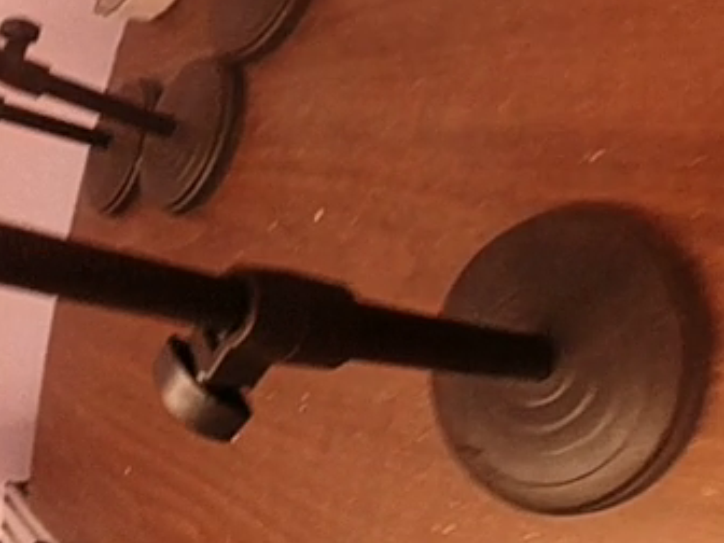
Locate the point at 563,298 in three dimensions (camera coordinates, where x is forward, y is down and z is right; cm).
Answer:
(24.9, 1.0, 7.0)

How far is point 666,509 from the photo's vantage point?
222 millimetres

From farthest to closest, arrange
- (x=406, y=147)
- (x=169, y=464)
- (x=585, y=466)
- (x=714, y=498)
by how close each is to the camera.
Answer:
(x=169, y=464)
(x=406, y=147)
(x=585, y=466)
(x=714, y=498)

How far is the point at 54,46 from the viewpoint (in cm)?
67.4

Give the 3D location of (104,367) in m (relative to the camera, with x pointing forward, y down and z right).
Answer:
(0.545, 0.074, -0.201)

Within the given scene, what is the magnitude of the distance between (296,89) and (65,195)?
0.378 metres

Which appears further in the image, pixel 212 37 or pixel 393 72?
pixel 212 37

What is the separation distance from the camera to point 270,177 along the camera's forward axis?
1.393 feet

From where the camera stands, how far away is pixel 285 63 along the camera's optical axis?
1.444ft

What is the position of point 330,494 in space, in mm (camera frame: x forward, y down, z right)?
(339, 106, -17)

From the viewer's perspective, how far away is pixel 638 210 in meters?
0.251

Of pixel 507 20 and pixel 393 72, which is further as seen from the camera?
pixel 393 72

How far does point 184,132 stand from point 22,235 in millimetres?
360

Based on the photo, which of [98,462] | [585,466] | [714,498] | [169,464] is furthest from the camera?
[98,462]

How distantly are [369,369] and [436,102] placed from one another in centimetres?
12.8

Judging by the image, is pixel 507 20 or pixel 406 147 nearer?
pixel 507 20

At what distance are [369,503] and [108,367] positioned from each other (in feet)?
0.969

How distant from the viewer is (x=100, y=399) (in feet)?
1.770

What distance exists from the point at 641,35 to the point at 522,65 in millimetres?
57

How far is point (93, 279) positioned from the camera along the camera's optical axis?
13.6 cm

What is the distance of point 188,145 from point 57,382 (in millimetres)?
282

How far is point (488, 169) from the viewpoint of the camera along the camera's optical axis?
12.08 inches

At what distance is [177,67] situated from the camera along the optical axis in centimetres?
55.5
